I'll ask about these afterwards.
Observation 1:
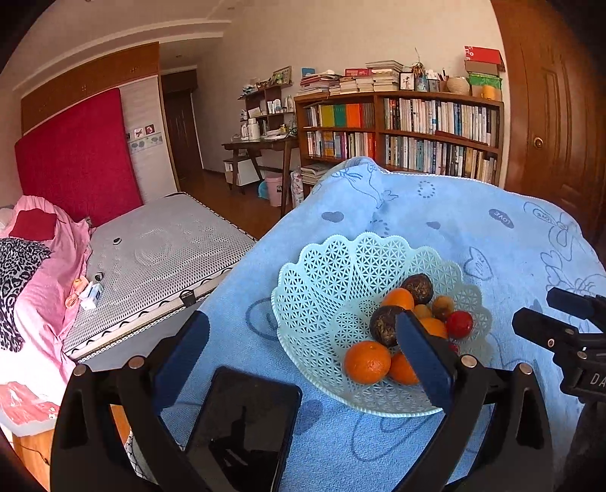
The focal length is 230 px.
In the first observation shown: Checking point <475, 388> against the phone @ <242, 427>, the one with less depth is point <475, 388>.
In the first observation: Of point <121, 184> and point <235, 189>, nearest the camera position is point <121, 184>.
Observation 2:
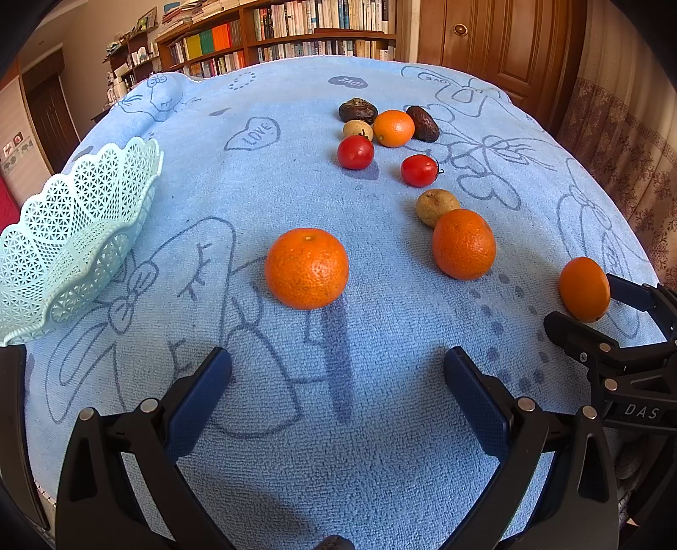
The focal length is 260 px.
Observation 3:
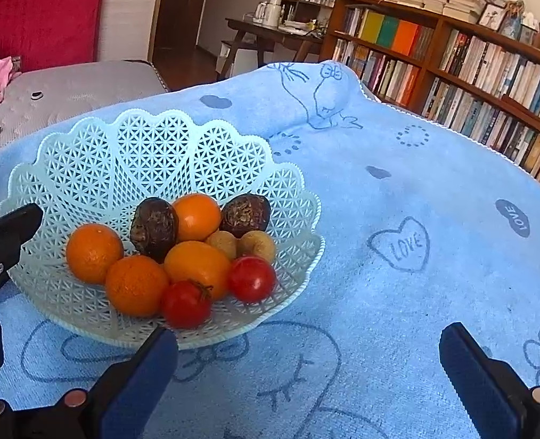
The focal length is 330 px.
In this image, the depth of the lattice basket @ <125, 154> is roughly 263 millimetres.
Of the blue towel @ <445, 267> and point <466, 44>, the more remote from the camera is point <466, 44>.
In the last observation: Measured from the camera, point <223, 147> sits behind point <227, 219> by 45 millimetres.
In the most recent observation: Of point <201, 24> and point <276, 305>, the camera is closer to point <276, 305>.
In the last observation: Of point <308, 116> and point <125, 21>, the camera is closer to point <308, 116>.
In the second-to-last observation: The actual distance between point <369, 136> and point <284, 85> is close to 262 millimetres.
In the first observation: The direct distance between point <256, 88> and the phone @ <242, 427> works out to 2921 millimetres.
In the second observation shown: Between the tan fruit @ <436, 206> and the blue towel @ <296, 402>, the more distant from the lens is the tan fruit.
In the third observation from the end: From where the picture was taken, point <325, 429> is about 145 millimetres away.
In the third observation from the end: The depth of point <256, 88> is 2220 millimetres.
